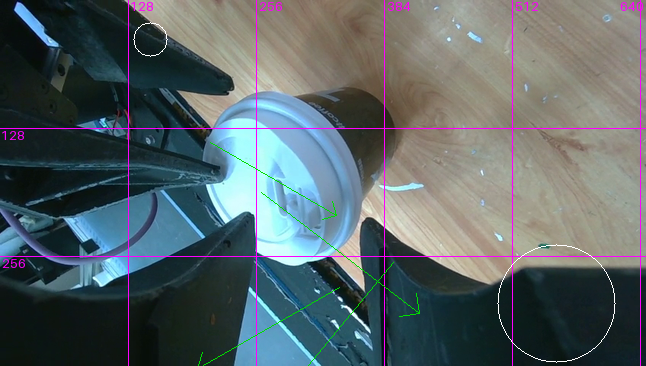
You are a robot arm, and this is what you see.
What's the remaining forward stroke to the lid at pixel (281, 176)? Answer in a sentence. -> Projected onto the approach axis, the distance from the fingertips to the lid at pixel (281, 176) comes to 13 millimeters.
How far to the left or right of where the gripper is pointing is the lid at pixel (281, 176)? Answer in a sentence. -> The side-to-side move that centers the gripper on the lid at pixel (281, 176) is 11 millimeters to the left.
